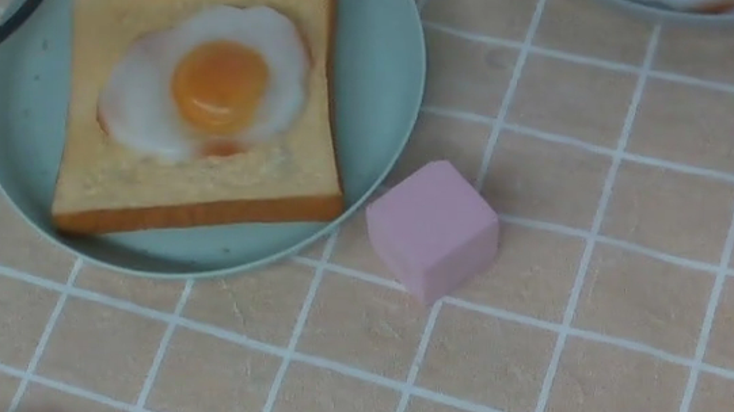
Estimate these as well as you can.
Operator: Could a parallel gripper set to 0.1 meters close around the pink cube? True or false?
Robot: True.
